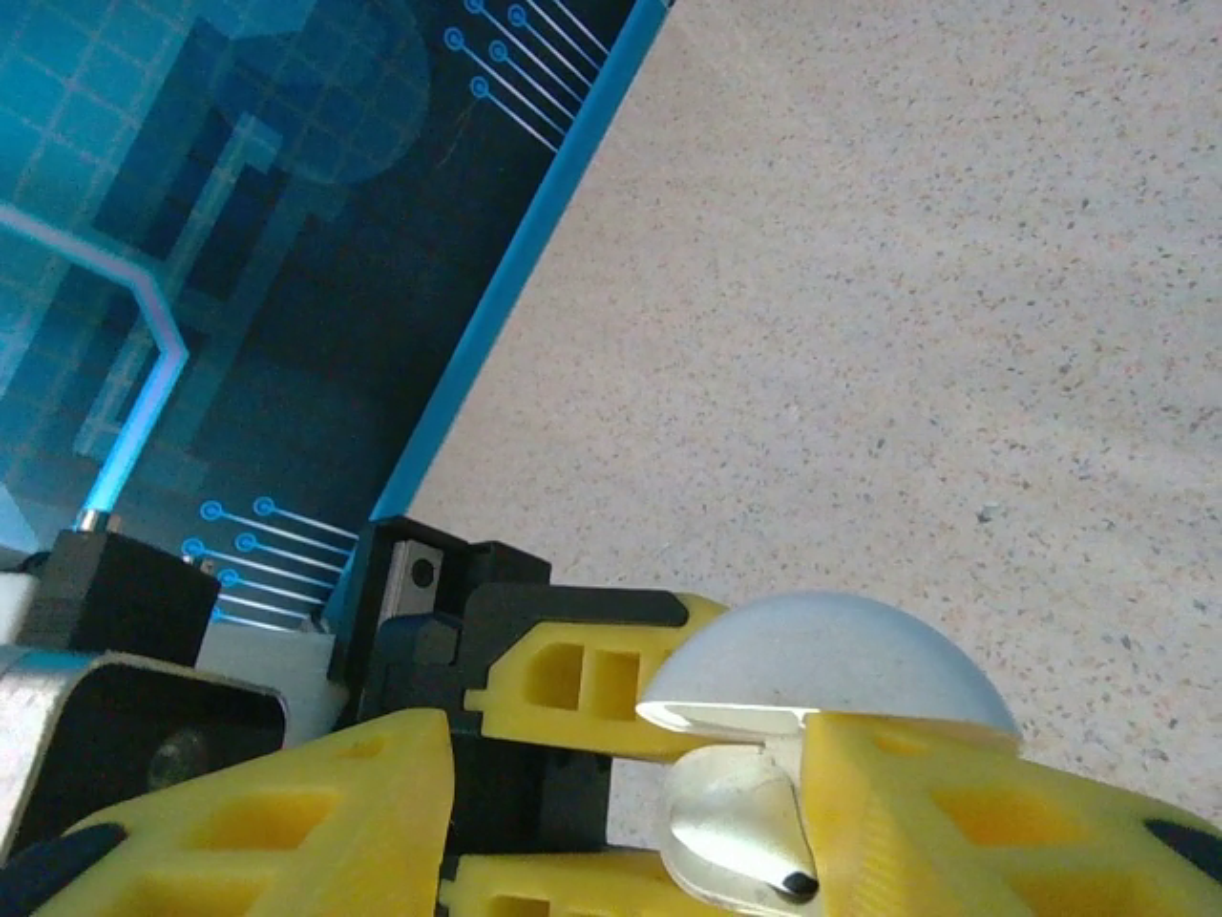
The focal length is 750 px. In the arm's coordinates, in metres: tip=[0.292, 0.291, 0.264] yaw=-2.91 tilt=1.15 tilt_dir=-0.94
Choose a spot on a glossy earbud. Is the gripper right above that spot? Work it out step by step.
Glossy earbud: at (736, 826)
Spot straight below the gripper: (705, 761)
Offset right in the image ≈ 0.004 m
Offset up in the image ≈ -0.009 m
Image right, in the arm's axes = (cos(yaw), sin(yaw)) = (cos(-2.91), sin(-2.91)) = (-0.973, -0.230)
Image up, in the arm's axes = (-sin(yaw), cos(yaw)) = (0.230, -0.973)
Move = offset right · image right + offset up · image up = 0.004 · (-0.973, -0.230) + (-0.009) · (0.230, -0.973) = (-0.006, 0.008) m
Target = tip + move = (0.292, 0.291) + (-0.006, 0.008) = (0.286, 0.299) m
Distance to move = √((-0.006)² + 0.008²) = 0.010 m
Lined up (within 0.02 m)? 0.010 < 0.02, so yes
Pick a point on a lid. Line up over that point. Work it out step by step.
Lid: at (821, 660)
Spot straight below the gripper: (705, 761)
Offset right in the image ≈ 0.025 m
Offset up in the image ≈ 0.007 m
Image right, in the arm's axes = (cos(yaw), sin(yaw)) = (cos(-2.91), sin(-2.91)) = (-0.973, -0.230)
Image up, in the arm's axes = (-sin(yaw), cos(yaw)) = (0.230, -0.973)
Move = offset right · image right + offset up · image up = 0.025 · (-0.973, -0.230) + 0.007 · (0.230, -0.973) = (-0.023, -0.013) m
Target = tip + move = (0.292, 0.291) + (-0.023, -0.013) = (0.269, 0.278) m
Distance to move = √((-0.023)² + (-0.013)²) = 0.026 m
Lined up to begin with (within 0.02 m)? 0.026 ≥ 0.02, so no
